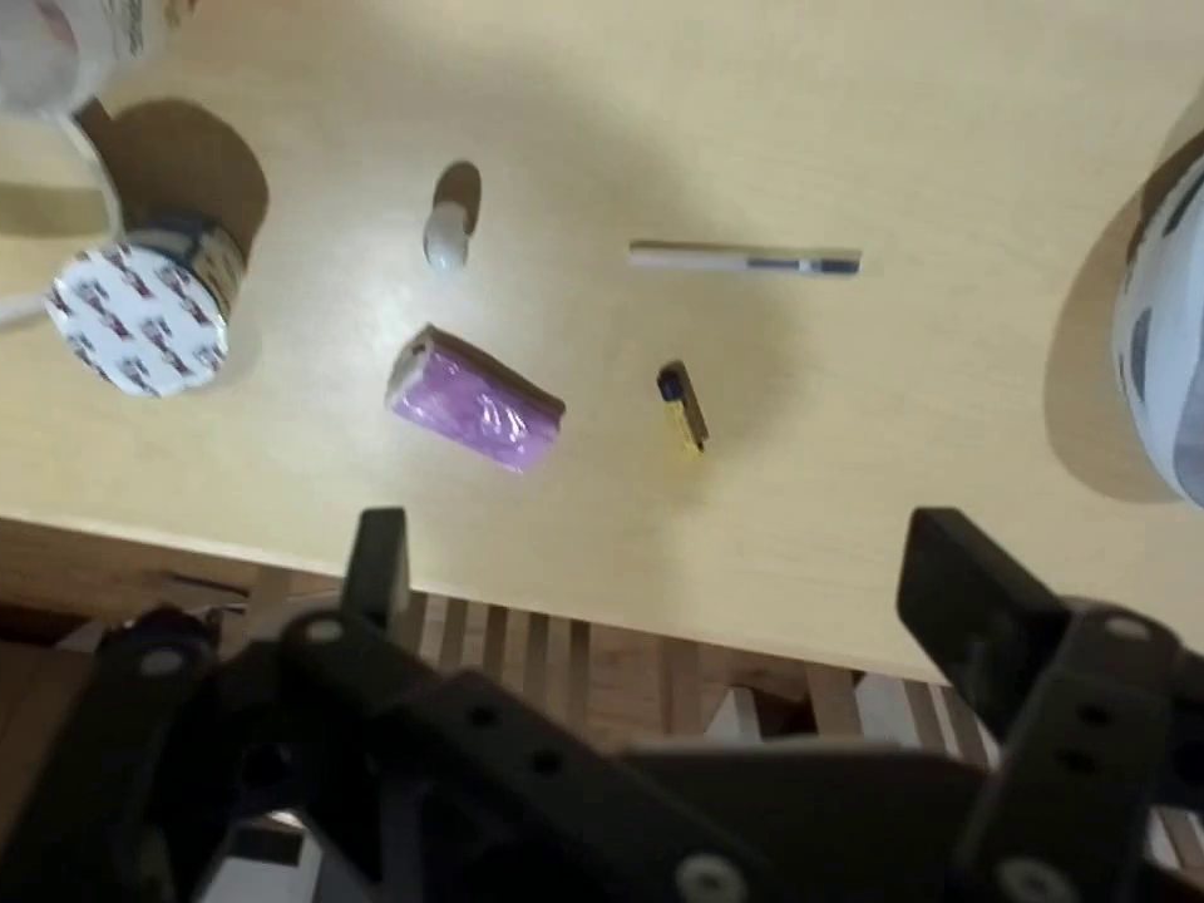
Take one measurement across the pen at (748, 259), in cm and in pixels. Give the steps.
True size ~ 13.9 cm
Edges: (630, 254), (859, 265)
Apparent size = sqrt((859 - 630)**2 + (265 - 254)**2) = 229 px
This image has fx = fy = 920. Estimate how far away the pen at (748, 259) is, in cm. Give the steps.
Distance from the camera = focal length * true size / apparent size = 920 * 13.9 / 229 = 55.8 cm
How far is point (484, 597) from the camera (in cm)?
76.7
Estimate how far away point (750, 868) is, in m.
0.07
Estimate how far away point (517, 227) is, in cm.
56.1
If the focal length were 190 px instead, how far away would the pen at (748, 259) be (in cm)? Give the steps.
Distance from the camera = focal length * true size / apparent size = 190 * 13.9 / 229 = 11.5 cm
